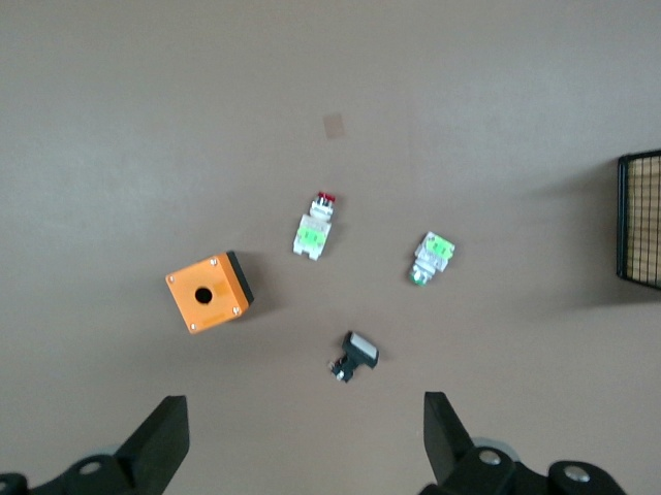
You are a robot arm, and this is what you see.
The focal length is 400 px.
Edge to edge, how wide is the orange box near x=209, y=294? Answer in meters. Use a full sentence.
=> Measured across, the orange box near x=209, y=294 comes to 0.086 m.
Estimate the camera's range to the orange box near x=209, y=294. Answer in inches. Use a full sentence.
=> In this image, the depth of the orange box near x=209, y=294 is roughly 19.2 in.
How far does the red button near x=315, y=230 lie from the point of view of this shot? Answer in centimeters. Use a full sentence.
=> Along the camera's viewing axis, the red button near x=315, y=230 is 49.6 cm out.
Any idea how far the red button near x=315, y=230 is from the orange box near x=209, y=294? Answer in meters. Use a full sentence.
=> Going straight from the red button near x=315, y=230 to the orange box near x=209, y=294 covers 0.152 m.
